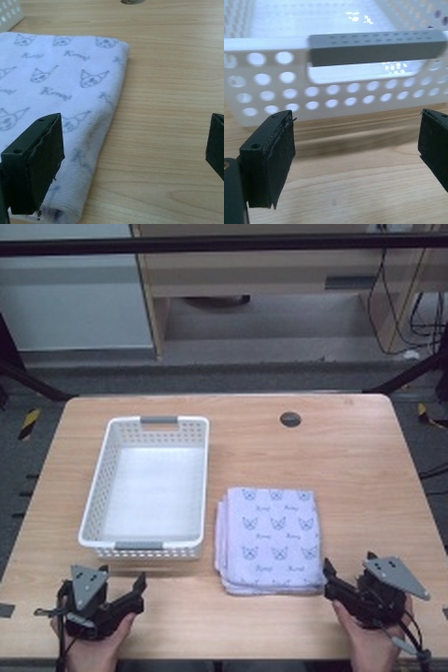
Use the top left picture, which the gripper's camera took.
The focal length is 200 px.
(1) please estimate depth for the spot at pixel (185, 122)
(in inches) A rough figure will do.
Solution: It's about 7 in away.
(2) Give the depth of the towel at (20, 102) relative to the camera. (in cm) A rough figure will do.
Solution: Looks like 17 cm.
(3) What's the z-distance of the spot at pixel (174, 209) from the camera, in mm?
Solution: The spot at pixel (174, 209) sits about 125 mm away.
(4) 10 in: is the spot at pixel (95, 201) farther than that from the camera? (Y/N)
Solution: N
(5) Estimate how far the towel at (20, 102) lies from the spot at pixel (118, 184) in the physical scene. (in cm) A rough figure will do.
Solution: Around 11 cm.
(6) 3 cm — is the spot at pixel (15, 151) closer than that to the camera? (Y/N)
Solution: N
